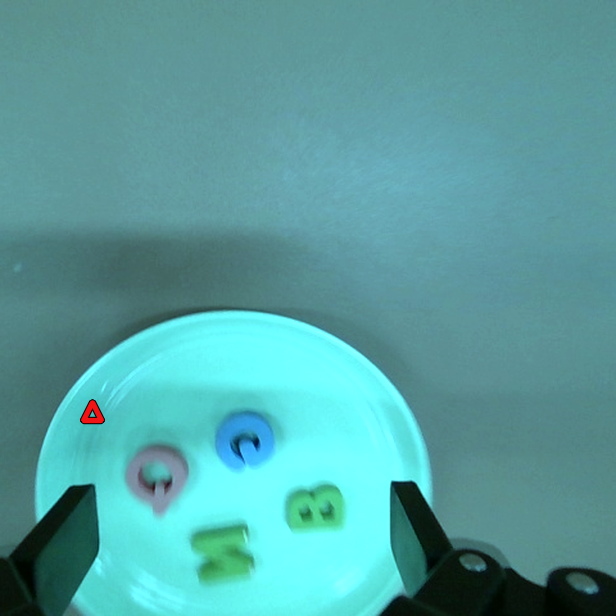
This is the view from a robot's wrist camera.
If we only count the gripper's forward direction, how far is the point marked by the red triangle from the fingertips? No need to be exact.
9 cm
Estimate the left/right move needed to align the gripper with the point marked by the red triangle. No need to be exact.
left 8 cm
